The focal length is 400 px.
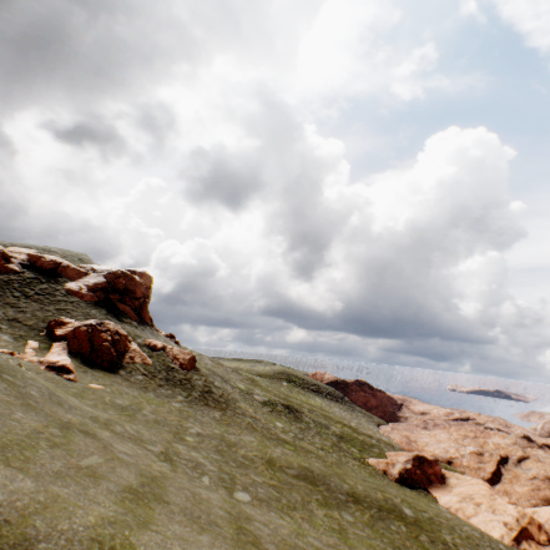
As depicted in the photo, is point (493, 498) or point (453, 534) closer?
point (453, 534)

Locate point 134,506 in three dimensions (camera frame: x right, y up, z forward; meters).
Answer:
(-3.43, -5.72, 10.00)

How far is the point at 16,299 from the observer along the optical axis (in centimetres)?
3410

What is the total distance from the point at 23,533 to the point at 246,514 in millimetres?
10200

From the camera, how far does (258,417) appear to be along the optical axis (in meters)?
37.5

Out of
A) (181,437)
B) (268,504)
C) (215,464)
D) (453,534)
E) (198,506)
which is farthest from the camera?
(453,534)

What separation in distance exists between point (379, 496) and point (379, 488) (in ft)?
8.09

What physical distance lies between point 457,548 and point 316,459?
11.4m

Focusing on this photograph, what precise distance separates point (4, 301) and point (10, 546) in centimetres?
3223

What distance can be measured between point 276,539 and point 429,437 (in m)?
65.1

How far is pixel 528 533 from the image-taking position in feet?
106

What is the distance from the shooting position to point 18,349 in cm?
2808

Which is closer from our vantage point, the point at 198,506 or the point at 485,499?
the point at 198,506

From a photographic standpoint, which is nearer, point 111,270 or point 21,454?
point 21,454

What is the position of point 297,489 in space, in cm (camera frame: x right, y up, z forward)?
(142, -1305, 2418)

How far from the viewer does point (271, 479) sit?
2399cm

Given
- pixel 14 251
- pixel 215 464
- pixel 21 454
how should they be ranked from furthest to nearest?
1. pixel 14 251
2. pixel 215 464
3. pixel 21 454

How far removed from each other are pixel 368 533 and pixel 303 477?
221 inches

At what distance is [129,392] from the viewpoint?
29068 mm

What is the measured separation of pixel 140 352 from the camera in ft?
116

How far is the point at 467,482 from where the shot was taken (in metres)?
45.4

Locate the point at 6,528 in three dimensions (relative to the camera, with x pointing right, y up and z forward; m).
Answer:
(-4.30, -4.10, 6.67)

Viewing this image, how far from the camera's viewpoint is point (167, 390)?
32711 mm
